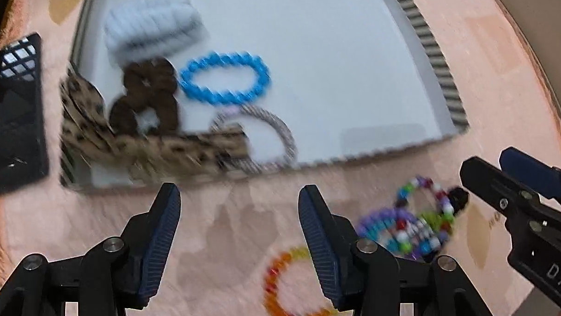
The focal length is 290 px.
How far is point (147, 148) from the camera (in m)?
0.18
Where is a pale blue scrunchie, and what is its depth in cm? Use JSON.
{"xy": [151, 25], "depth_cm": 20.8}
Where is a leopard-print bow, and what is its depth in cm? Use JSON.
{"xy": [149, 145], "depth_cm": 18.4}
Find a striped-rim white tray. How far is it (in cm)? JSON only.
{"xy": [417, 16], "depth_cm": 23.9}
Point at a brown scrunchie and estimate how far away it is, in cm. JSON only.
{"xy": [146, 98], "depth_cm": 19.8}
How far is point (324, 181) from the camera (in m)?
0.21
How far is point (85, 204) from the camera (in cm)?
18.8
